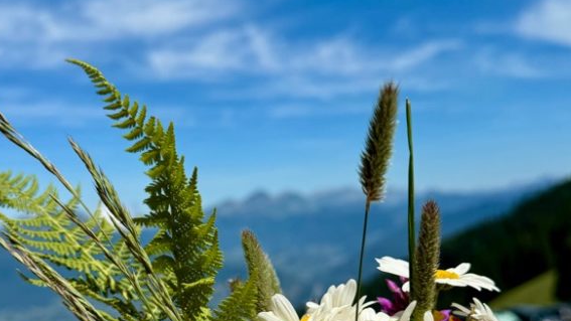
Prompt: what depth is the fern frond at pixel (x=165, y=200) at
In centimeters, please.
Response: 38.2 cm

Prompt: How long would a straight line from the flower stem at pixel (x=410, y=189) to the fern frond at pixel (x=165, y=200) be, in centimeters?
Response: 7.7 cm

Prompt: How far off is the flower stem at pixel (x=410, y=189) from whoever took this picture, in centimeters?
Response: 37.5 cm

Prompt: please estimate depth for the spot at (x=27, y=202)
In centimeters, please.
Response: 41.3 cm

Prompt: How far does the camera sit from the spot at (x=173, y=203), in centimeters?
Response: 38.2 cm

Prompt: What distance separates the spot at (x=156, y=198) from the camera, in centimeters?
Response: 38.0 cm

